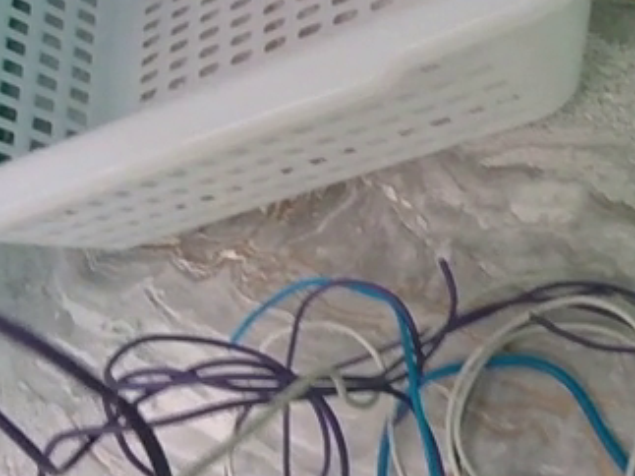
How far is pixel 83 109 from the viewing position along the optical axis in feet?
1.091

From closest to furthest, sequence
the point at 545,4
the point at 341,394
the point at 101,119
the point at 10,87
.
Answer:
the point at 545,4
the point at 341,394
the point at 10,87
the point at 101,119

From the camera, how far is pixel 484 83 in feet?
0.643

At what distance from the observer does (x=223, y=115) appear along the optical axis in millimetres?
165

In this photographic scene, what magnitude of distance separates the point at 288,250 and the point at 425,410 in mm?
80

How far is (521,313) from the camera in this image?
0.226 metres

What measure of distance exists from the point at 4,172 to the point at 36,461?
0.150 m

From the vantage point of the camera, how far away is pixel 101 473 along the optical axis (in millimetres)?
287

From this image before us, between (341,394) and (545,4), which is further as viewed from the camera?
(341,394)

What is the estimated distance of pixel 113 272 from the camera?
31.9cm

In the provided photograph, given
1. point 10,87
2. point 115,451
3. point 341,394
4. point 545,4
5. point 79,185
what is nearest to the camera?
point 545,4

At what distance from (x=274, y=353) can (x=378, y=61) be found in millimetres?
141

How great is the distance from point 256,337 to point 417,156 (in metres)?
0.084

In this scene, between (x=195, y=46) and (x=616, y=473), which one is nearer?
(x=616, y=473)

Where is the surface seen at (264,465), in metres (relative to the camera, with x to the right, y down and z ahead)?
(-0.016, 0.073, 0.254)

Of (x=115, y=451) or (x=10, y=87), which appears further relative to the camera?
(x=10, y=87)

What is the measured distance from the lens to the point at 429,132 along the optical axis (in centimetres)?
23.1

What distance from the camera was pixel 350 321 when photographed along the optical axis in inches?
10.06

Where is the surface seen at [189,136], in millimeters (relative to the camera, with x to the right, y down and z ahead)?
(-26, -22, 168)

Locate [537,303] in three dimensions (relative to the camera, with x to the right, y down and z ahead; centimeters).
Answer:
(6.6, 2.0, 22.2)

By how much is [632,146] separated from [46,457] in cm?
23.7

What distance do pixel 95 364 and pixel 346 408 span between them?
0.111 meters

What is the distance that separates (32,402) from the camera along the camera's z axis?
31.6 cm
